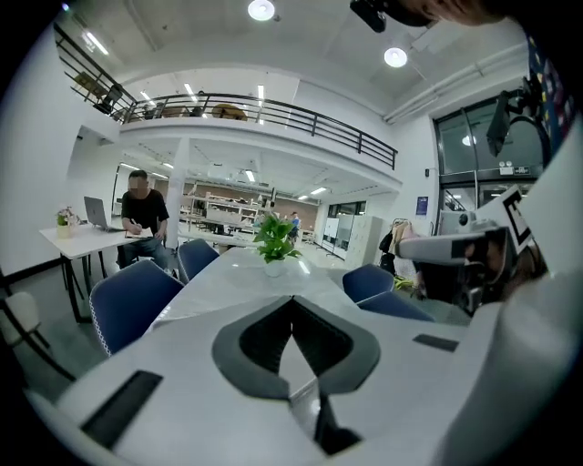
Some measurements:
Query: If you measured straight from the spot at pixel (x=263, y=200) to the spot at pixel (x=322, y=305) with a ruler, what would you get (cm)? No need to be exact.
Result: ~257 cm
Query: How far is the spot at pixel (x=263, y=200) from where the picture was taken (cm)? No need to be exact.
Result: 279 cm or so.
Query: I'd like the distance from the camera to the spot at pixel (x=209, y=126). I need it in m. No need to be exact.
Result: That's 2.12 m.
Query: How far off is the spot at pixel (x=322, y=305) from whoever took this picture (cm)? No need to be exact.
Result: About 49 cm from the camera.
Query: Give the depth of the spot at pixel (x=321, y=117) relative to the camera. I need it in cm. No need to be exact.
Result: The camera is 274 cm from the spot at pixel (x=321, y=117).
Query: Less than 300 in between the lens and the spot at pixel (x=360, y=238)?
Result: Yes
